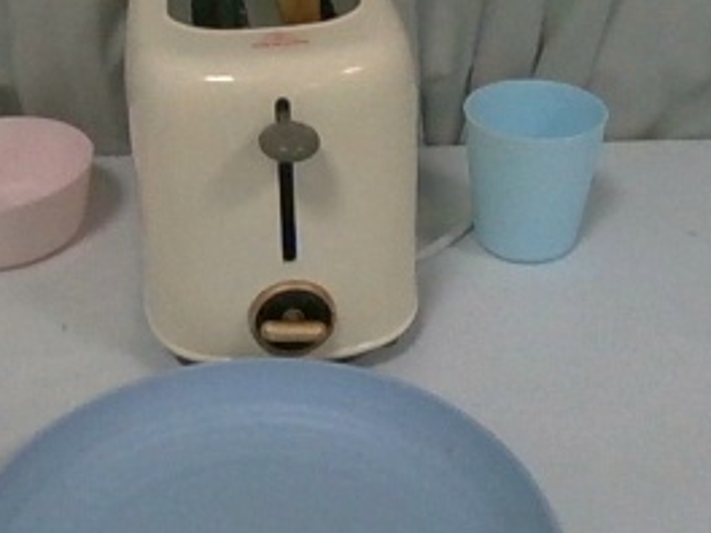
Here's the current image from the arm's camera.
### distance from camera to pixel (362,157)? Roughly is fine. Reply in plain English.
The camera is 46 cm from pixel (362,157).

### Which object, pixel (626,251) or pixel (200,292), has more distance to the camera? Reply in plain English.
Pixel (626,251), by depth.

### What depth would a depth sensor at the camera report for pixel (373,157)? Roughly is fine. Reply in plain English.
The depth is 47 cm.

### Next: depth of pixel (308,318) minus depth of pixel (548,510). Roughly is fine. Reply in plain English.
7 cm, approximately.

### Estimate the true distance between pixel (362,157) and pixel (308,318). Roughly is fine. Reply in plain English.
approx 8 cm

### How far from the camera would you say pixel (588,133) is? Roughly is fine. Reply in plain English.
Approximately 56 cm.

